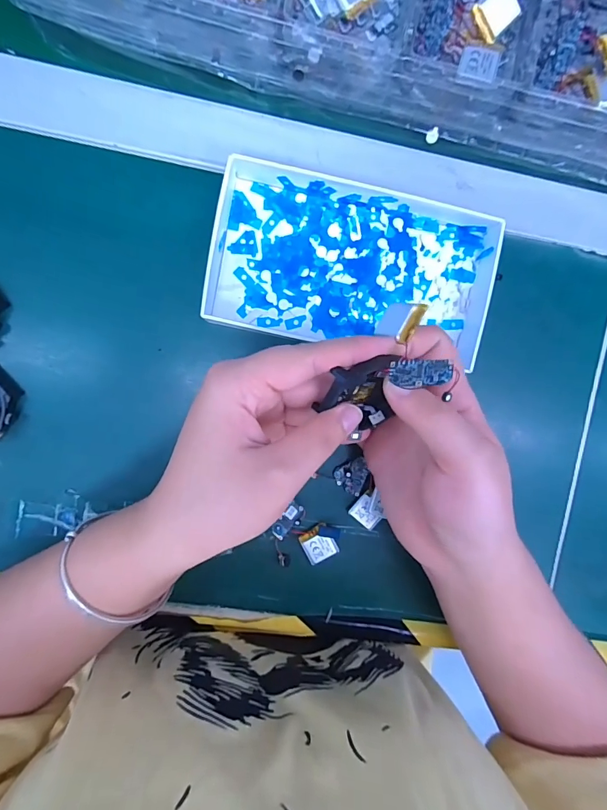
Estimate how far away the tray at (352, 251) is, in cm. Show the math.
Edges: (210, 238), (490, 299)
True size ~ 18.5 cm
Size in pixels = sqrt((490 - 210)**2 + (299 - 238)**2) = 287 px
Focal length ~ 410 px
Distance = focal length * true size / size in pixels = 410 * 18.5 / 287 = 26.4 cm
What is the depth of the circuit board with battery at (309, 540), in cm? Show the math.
Edges: (279, 518), (335, 555)
True size ~ 4.7 cm
Size in pixels = sqrt((335 - 279)**2 + (555 - 518)**2) = 67 px
Distance = focal length * true size / size in pixels = 410 * 4.7 / 67 = 28.8 cm
